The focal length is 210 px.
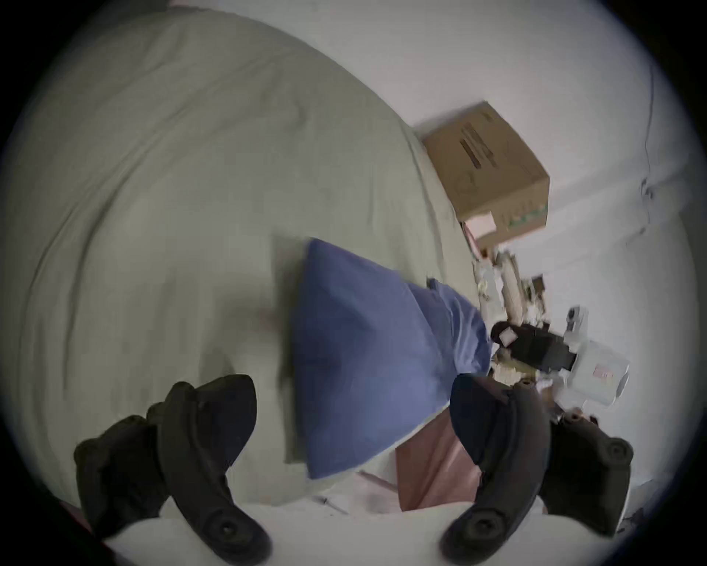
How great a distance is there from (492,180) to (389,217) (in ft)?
2.652

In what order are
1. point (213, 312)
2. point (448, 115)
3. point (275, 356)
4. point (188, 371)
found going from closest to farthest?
point (188, 371), point (213, 312), point (275, 356), point (448, 115)

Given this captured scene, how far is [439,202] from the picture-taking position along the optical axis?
2.056 feet

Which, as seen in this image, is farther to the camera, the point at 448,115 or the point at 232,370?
the point at 448,115

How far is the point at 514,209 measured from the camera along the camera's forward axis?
761mm

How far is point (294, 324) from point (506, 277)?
1.436 meters

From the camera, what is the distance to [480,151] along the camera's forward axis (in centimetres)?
77.8

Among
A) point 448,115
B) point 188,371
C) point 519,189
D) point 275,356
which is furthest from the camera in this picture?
point 448,115

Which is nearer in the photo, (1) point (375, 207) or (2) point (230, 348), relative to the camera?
(2) point (230, 348)

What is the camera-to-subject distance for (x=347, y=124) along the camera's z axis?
0.321 meters

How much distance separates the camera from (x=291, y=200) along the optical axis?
0.175 metres

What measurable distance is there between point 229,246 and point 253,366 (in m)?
0.080

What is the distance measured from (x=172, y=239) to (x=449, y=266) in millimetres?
499

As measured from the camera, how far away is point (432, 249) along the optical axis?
40.2 cm

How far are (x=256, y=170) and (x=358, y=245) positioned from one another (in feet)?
0.426

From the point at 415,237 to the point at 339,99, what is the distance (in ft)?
1.187

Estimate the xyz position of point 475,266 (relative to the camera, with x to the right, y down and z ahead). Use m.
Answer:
(0.492, -0.069, 0.757)

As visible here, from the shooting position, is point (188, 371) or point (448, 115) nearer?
point (188, 371)

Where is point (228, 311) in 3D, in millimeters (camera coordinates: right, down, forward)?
(-76, 17, 112)

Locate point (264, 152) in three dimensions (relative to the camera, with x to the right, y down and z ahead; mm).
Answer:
(-86, -127, 166)

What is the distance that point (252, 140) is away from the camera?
15.8 cm

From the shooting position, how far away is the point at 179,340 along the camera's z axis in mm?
85

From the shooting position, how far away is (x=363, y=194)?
0.270 m
